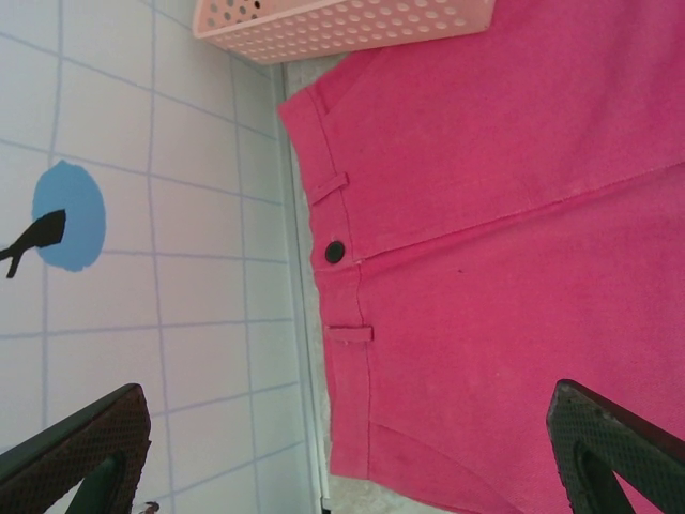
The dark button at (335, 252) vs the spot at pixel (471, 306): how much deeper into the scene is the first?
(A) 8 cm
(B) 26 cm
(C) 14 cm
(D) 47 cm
A

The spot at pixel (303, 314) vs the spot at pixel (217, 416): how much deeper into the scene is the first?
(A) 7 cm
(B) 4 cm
A

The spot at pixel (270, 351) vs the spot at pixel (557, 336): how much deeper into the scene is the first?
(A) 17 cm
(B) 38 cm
A

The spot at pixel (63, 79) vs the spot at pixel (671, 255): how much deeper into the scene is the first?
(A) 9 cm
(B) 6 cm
A

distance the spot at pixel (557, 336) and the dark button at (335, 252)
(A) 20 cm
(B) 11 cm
A

